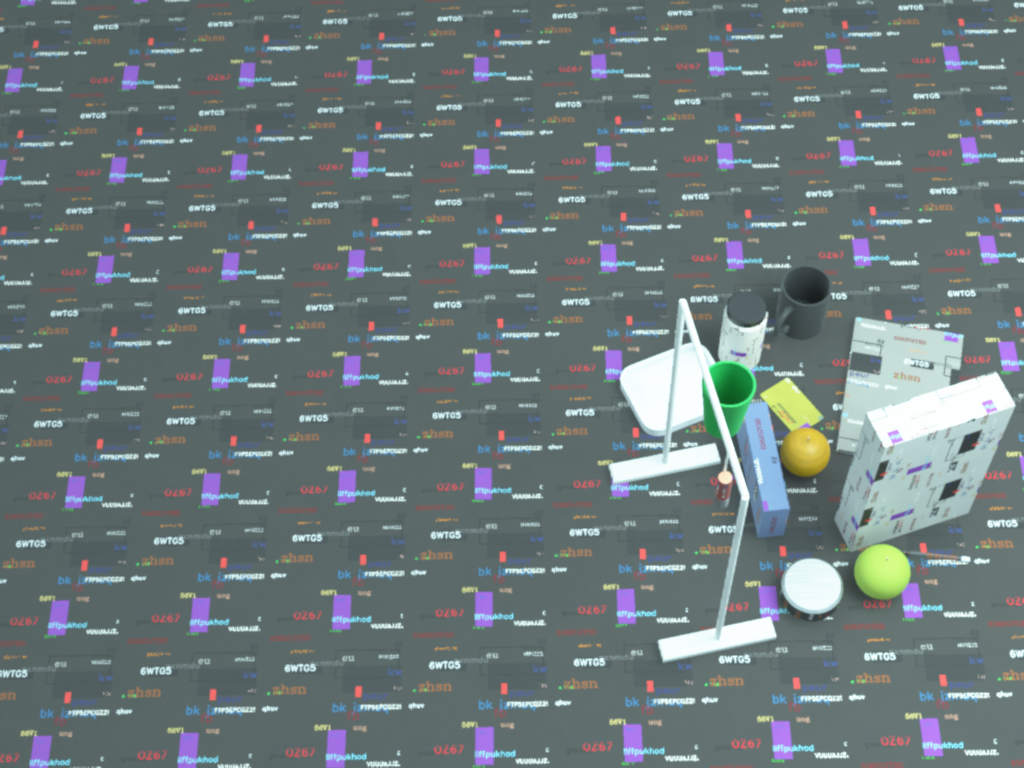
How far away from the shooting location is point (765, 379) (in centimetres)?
263.0

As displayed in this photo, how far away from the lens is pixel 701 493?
2.531 m

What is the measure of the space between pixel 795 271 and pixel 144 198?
1050 mm

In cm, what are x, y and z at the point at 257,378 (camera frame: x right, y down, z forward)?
(-38.6, -0.8, 265.0)

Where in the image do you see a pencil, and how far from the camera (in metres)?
(936, 556), 2.463 metres

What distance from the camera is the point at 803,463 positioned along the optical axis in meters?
2.495

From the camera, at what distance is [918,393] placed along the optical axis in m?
2.600

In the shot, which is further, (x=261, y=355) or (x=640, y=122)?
(x=640, y=122)

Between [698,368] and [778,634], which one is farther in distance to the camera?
[698,368]

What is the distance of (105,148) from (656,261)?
931mm

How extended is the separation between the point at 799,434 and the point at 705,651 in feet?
1.141

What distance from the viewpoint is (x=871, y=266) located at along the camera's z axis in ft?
8.967

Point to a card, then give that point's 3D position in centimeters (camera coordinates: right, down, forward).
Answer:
(791, 405), at (41.6, 3.2, 260.4)

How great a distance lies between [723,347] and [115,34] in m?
1.214

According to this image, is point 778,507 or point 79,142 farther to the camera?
point 79,142

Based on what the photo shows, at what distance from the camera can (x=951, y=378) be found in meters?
2.612

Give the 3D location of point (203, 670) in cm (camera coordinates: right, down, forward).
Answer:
(-42.4, 39.4, 240.5)

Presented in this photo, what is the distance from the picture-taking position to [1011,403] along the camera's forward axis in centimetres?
224.9

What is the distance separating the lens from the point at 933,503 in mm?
2431
